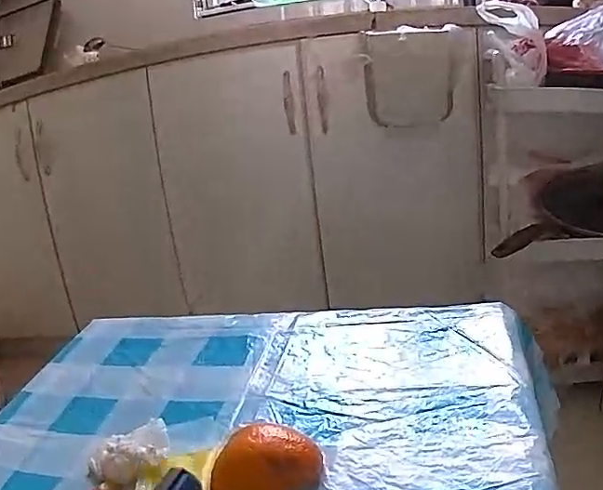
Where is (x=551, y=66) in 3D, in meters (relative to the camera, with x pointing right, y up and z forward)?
(0.441, 0.343, 0.951)

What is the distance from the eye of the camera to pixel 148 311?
1480 mm

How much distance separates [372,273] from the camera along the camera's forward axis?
131.0 centimetres

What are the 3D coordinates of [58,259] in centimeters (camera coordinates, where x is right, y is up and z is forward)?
(-67.3, -2.3, 147.7)

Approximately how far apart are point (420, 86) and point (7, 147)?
1079mm

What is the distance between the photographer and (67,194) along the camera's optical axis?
1.411 m

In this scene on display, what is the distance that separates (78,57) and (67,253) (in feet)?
2.000

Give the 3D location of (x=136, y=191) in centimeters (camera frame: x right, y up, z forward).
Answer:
(-41.0, 13.8, 137.3)

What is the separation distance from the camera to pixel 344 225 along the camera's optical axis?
4.226 feet

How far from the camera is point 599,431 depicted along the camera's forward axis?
92.7 centimetres

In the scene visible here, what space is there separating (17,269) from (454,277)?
1202 mm

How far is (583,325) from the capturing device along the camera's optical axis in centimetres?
102.8

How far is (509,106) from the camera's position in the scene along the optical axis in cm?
92.0

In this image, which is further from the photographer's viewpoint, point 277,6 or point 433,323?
point 277,6

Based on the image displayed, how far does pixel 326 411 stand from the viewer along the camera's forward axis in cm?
44.3

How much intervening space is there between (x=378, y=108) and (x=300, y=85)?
209 millimetres

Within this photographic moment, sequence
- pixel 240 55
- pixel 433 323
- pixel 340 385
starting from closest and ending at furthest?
1. pixel 340 385
2. pixel 433 323
3. pixel 240 55

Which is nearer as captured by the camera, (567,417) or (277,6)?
(567,417)

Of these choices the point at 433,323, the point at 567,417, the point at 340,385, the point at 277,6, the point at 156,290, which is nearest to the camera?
the point at 340,385

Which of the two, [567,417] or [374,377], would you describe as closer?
[374,377]

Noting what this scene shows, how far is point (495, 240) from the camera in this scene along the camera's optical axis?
1203mm

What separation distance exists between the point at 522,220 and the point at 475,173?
0.158 meters

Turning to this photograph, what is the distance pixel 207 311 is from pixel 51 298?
19.25 inches
